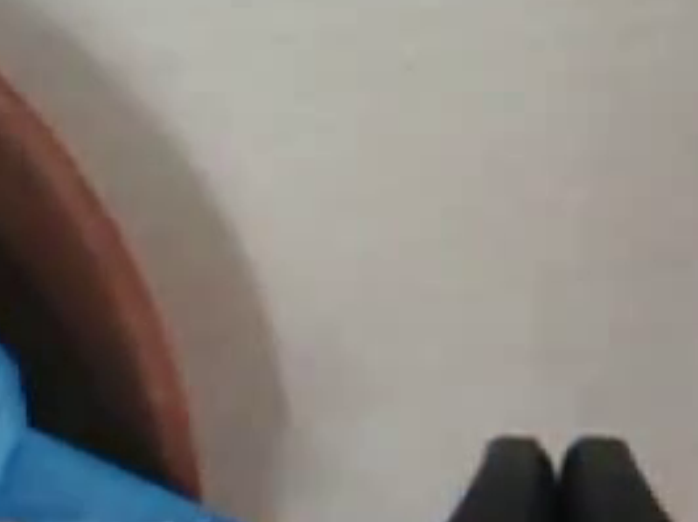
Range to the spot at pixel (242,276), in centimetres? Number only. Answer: 15.2
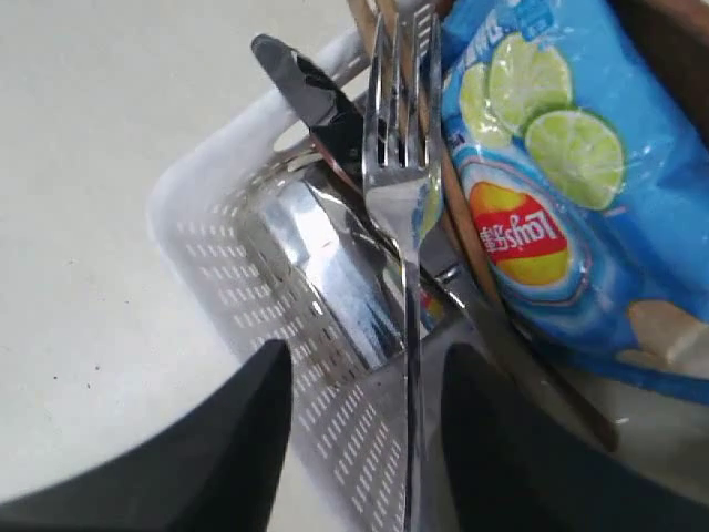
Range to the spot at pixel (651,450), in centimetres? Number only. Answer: 23.2
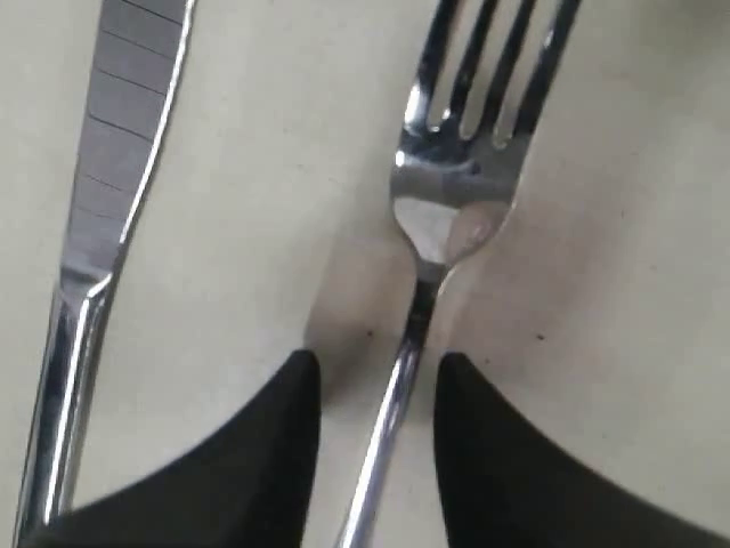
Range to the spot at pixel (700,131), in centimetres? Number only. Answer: 11.1
